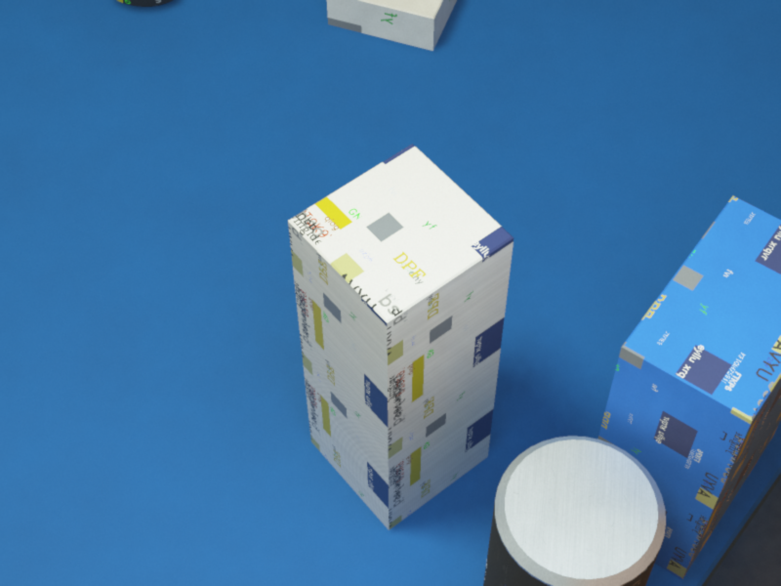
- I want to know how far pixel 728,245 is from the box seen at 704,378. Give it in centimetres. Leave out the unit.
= 7.1
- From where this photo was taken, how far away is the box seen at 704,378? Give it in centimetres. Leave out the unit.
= 55.6
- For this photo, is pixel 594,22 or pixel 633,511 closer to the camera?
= pixel 633,511
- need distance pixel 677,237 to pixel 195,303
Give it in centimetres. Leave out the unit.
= 28.6
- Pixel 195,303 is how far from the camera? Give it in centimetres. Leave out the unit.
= 77.7
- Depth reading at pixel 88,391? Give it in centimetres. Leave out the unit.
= 74.4
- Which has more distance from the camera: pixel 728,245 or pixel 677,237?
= pixel 677,237
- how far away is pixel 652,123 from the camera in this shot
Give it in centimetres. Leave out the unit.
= 85.5
